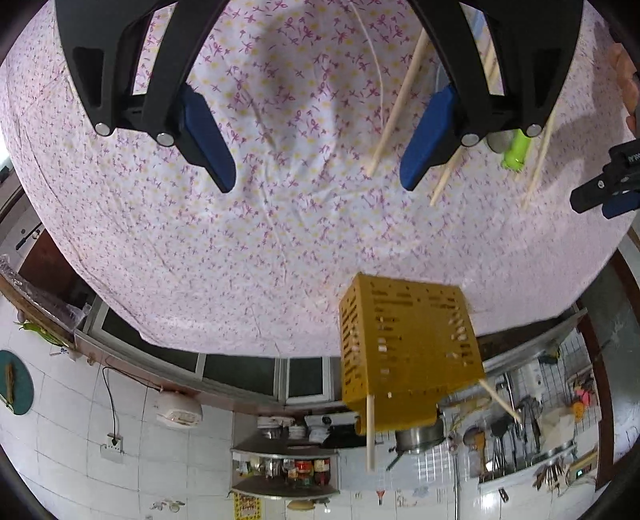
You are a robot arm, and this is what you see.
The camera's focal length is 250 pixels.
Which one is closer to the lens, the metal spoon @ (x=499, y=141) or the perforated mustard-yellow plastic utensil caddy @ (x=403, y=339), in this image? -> The metal spoon.
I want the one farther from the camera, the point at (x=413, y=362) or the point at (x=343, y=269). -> Farther: the point at (x=343, y=269)
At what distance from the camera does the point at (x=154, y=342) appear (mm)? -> 437 millimetres.
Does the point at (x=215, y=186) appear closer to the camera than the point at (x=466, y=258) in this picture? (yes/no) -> yes
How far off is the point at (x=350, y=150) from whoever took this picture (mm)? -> Its depth is about 162 millimetres.
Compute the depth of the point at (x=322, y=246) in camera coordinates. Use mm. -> Close to 233 millimetres.
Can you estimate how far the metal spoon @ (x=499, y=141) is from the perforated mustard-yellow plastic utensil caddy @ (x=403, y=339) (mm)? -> ~198 millimetres
